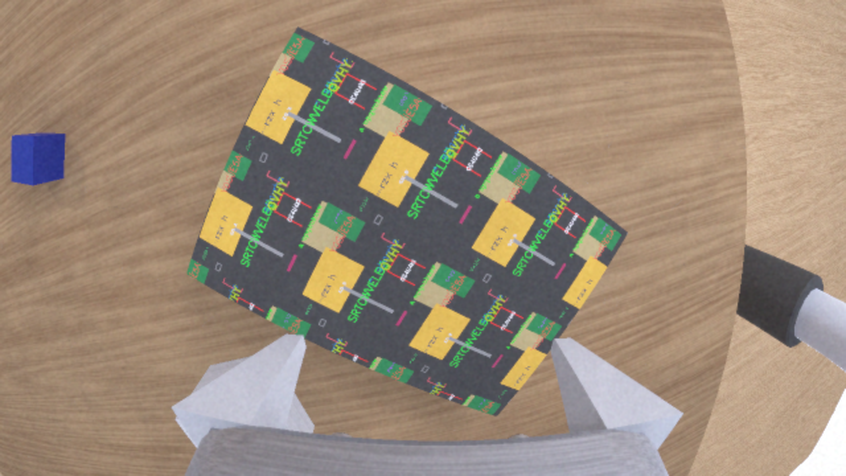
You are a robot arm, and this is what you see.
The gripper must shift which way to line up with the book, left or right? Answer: Left.
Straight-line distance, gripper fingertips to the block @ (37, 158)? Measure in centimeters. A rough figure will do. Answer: 26 cm.
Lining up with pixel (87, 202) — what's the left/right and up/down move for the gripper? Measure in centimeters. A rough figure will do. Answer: Left: 23 cm / up: 3 cm.
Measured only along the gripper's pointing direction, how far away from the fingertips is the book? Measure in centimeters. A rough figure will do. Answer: 7 cm.
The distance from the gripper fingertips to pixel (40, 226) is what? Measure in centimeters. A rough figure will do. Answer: 30 cm.
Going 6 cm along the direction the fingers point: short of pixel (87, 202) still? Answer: Yes.
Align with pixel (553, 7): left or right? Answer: Right.
